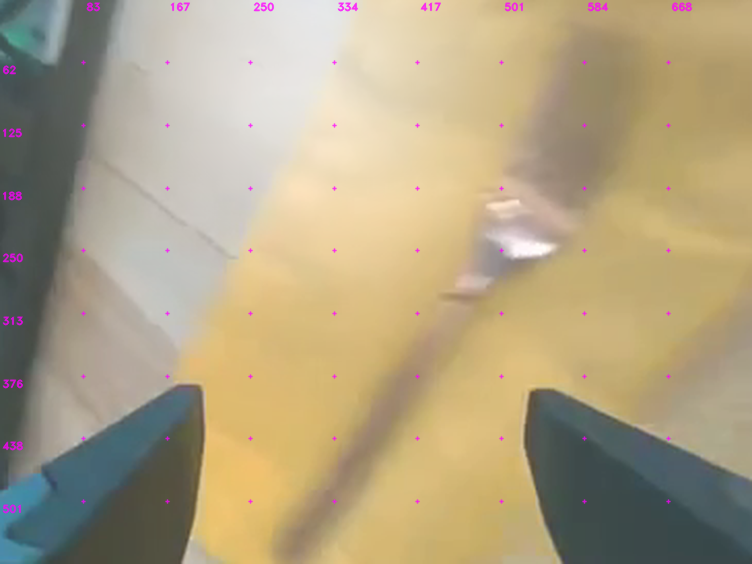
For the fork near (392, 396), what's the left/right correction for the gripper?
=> Right 1.4 centimeters
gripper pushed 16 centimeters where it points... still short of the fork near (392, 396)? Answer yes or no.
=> No
